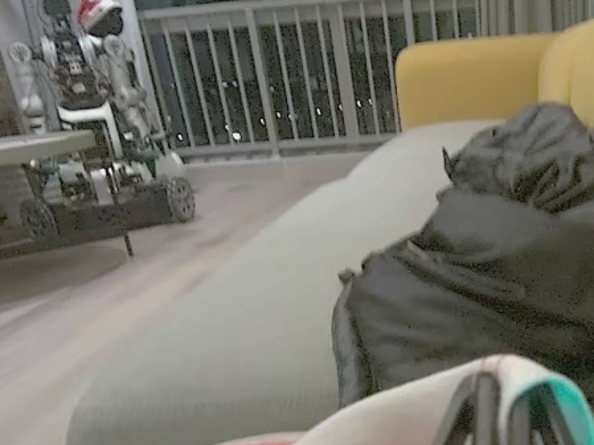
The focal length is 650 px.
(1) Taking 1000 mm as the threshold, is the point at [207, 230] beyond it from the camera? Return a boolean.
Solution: true
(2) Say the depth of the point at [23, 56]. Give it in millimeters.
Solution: 2996 mm, roughly.
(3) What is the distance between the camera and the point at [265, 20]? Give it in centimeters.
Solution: Around 392.0 cm.
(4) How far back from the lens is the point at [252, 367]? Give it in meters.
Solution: Depth: 0.633 m.
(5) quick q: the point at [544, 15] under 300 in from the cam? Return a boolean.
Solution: true
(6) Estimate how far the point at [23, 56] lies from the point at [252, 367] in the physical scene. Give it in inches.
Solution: I get 105.1 in.
